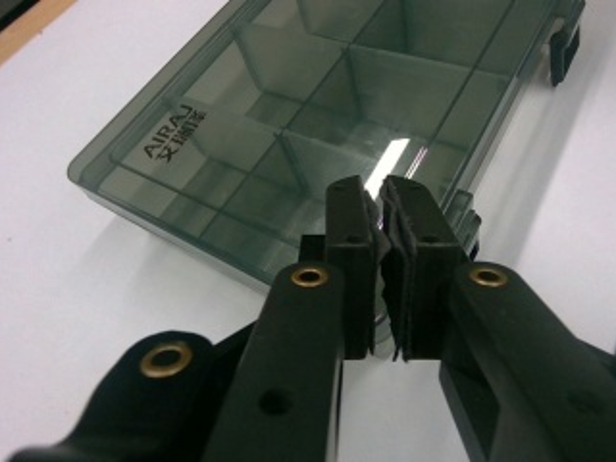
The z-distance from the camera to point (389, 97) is 7 in.
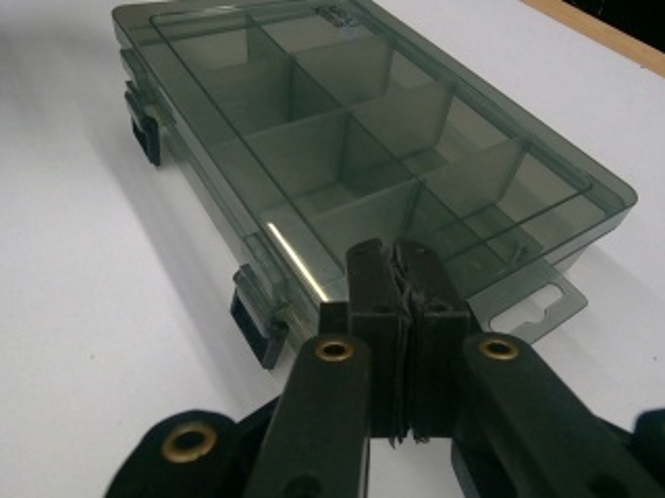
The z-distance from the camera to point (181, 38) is 9 in.
